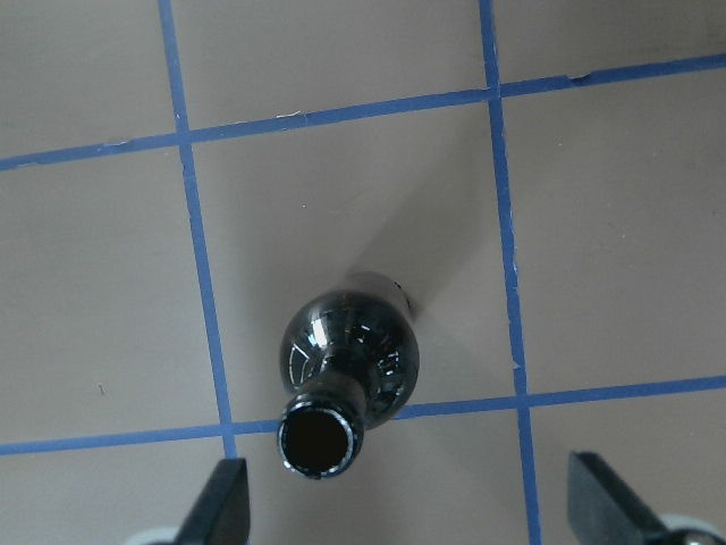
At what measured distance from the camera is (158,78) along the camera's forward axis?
0.409m

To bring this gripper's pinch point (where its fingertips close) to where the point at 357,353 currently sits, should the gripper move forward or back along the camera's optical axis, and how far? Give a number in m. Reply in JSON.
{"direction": "forward", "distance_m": 0.078}

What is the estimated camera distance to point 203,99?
0.408 m

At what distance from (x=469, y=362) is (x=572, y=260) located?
0.367 feet

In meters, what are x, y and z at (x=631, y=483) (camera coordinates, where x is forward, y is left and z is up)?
(0.415, -0.208, -0.170)

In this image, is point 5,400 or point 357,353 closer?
point 357,353

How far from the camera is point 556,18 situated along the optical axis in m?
0.383

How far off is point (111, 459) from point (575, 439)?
0.385 m

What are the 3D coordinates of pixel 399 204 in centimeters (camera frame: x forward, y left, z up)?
(40.6, -2.3, 4.9)

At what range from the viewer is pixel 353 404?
179mm

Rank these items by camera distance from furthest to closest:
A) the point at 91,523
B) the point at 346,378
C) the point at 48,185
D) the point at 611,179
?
the point at 91,523 > the point at 48,185 > the point at 611,179 > the point at 346,378

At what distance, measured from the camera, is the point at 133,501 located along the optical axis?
1.470ft

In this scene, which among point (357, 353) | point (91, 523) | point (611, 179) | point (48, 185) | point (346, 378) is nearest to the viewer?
point (346, 378)

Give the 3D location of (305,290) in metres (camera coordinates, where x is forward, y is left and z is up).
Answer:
(0.418, 0.051, -0.017)

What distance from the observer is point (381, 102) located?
39.8cm

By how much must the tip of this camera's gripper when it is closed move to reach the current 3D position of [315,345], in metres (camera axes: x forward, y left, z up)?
(0.087, 0.036, 0.024)

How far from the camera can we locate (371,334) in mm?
246

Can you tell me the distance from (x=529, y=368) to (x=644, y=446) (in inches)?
4.34

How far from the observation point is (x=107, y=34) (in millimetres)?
409

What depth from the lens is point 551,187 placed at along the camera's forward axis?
396 millimetres

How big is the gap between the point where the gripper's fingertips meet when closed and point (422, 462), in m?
0.285

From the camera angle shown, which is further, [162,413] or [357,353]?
[162,413]

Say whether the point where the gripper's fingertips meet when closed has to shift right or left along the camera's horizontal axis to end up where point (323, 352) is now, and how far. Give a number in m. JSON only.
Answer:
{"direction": "left", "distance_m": 0.032}

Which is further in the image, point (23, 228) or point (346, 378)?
point (23, 228)

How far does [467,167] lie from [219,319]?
0.231 meters

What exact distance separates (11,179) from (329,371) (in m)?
0.371

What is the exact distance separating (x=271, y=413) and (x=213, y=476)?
12.09 inches
